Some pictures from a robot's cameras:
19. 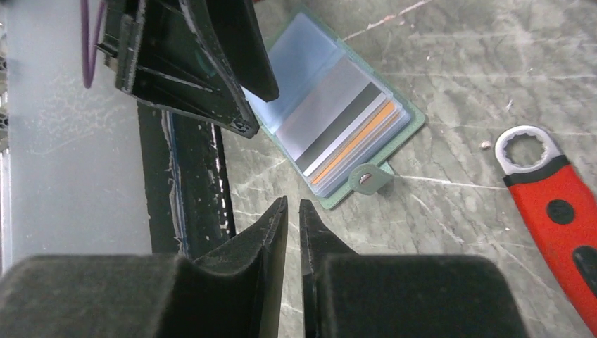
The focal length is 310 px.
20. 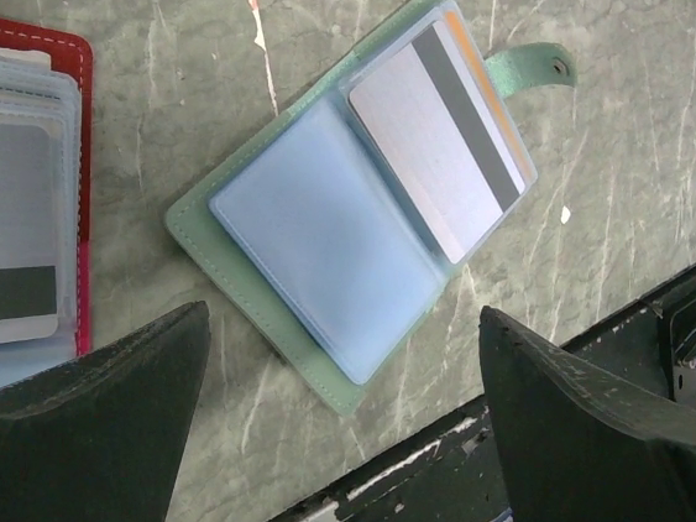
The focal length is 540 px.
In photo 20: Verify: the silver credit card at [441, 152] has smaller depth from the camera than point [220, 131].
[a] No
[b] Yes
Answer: [a]
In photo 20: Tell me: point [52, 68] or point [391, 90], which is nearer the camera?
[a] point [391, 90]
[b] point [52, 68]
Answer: [b]
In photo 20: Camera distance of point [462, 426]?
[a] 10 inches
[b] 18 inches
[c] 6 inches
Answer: [a]
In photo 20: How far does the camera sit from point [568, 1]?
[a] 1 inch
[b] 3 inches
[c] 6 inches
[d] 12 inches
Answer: [d]
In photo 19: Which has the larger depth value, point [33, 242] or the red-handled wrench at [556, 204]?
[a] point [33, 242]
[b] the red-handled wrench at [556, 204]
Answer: [a]
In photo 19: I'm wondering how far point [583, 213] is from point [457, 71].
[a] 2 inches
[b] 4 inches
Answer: [b]
